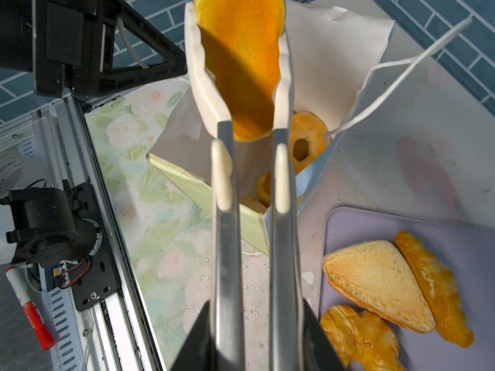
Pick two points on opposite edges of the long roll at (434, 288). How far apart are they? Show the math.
Physical span ≈ 4.6 cm
Opposite edges: (422, 294), (455, 279)
Apparent span = √((455 − 422)² + (294 − 279)²) = 36 px
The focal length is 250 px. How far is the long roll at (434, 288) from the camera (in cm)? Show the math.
Depth = focal length × physical span ÷ apparent span = 250 × 4.6 ÷ 36 = 31.9 cm
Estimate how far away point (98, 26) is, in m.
0.154
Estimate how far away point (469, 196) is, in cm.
43.7
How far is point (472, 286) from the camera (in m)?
0.387
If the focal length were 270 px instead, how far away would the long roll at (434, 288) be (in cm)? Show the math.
Depth = focal length × physical span ÷ apparent span = 270 × 4.6 ÷ 36 = 34.5 cm
